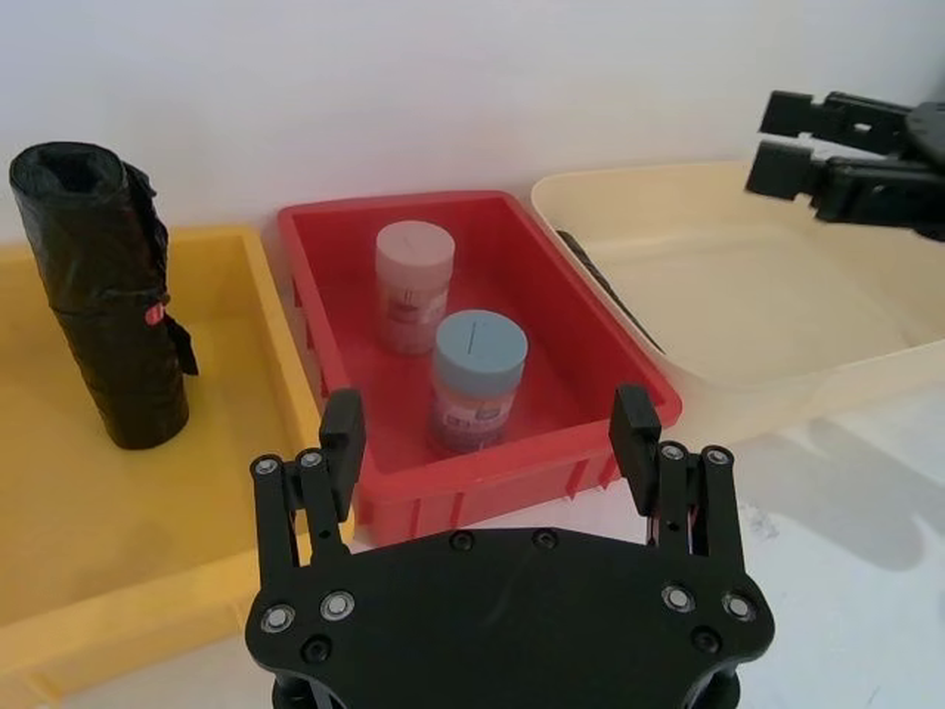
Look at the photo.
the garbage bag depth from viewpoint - 24 cm
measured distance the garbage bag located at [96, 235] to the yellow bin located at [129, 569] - 16 cm
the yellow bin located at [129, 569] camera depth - 28 cm
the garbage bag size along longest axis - 16 cm
